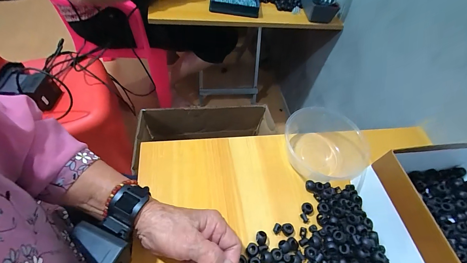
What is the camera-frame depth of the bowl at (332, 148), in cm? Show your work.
Edges: (286, 144), (367, 144)
Physical size across the view ≈ 14.9 cm
Size in pixels = 367 − 286 = 81 px
Focal length ≈ 230 px
Distance from the camera = focal length × physical size / size in pixels = 230 × 14.9 / 81 = 42.3 cm
